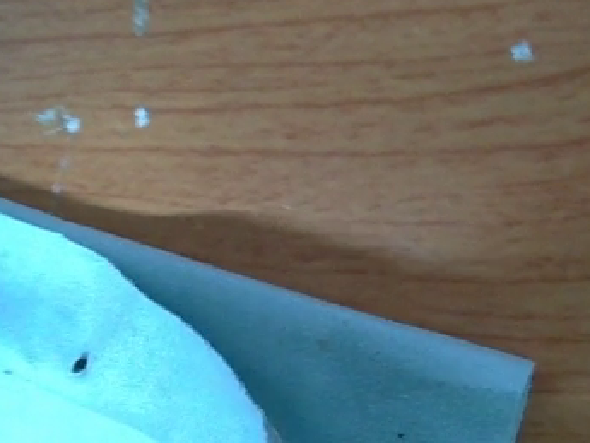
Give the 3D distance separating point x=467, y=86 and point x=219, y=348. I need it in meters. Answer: I'd say 0.055m.
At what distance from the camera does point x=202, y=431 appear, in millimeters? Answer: About 109mm.
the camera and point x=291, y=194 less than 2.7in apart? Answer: no
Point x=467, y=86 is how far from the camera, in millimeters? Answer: The camera is 96mm from point x=467, y=86.
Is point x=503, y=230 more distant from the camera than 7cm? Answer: yes
